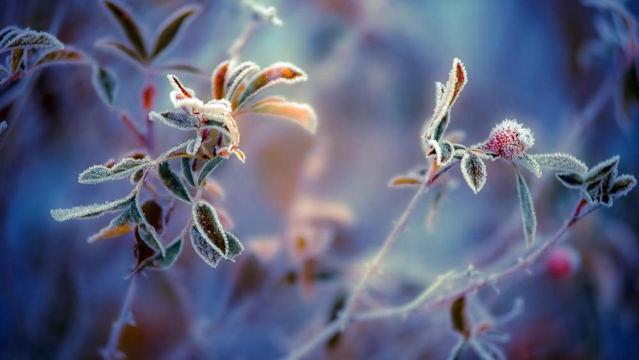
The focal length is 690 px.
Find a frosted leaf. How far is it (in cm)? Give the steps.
Pixel: (92, 209)
Endpoints: (53, 217), (133, 201)
Apparent size = sqrt((133 - 53)^2 + (217 - 201)^2) = 82 px
Physical size ≈ 2.0 cm
Distance = focal length * physical size / apparent size = 690 * 2.0 / 82 = 16.8 cm
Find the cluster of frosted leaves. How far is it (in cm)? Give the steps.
Pixel: (444, 117)
Endpoints: (435, 162), (455, 57)
Apparent size = sqrt((455 - 435)^2 + (162 - 57)^2) = 107 px
Physical size ≈ 2.6 cm
Distance = focal length * physical size / apparent size = 690 * 2.6 / 107 = 16.8 cm
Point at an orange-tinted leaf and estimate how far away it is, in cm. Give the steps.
Pixel: (289, 112)
Endpoints: (252, 106), (316, 119)
Apparent size = sqrt((316 - 252)^2 + (119 - 106)^2) = 65 px
Physical size ≈ 1.8 cm
Distance = focal length * physical size / apparent size = 690 * 1.8 / 65 = 19.1 cm
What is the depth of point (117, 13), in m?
0.220
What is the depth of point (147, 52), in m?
0.222
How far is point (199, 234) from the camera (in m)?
0.173
